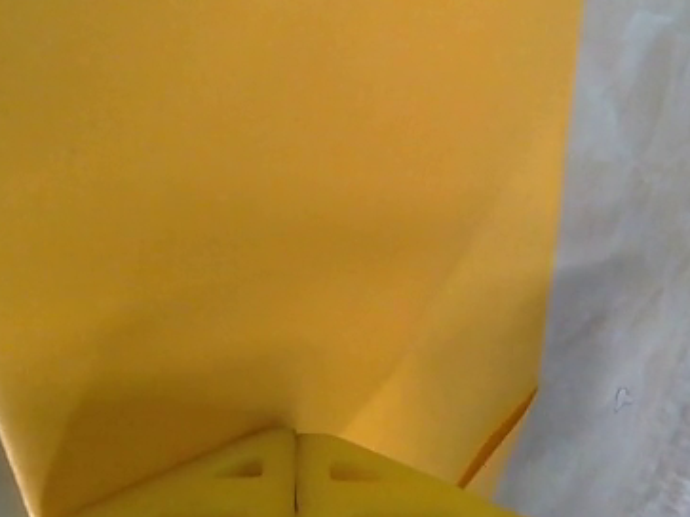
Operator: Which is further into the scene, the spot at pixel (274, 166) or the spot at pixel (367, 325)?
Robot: the spot at pixel (367, 325)
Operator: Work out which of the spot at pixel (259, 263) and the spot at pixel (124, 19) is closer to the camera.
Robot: the spot at pixel (124, 19)
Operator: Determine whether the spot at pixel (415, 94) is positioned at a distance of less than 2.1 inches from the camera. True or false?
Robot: false
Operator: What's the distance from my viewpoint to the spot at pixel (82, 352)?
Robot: 2.6 inches
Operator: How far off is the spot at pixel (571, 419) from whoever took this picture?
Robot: 7.1 inches
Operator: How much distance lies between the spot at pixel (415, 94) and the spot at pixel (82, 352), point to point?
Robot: 1.9 inches
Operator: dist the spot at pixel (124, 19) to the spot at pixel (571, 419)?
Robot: 5.9 inches
